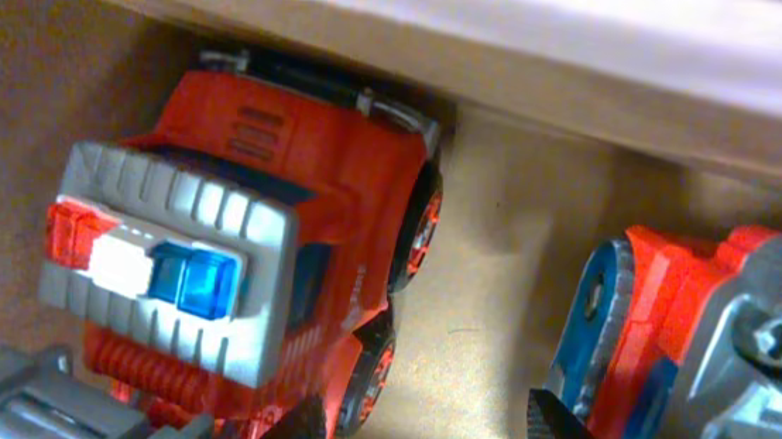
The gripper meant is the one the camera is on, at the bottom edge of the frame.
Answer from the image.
(1) Please tell me if, in the camera image, the end effector must shift up or down to be aimed at the red-and-grey plastic toy machine at (243, 223).
Solution: Up
(2) Operator check: the red-and-grey plastic toy machine at (243, 223) left or right of TCP?
Solution: Left
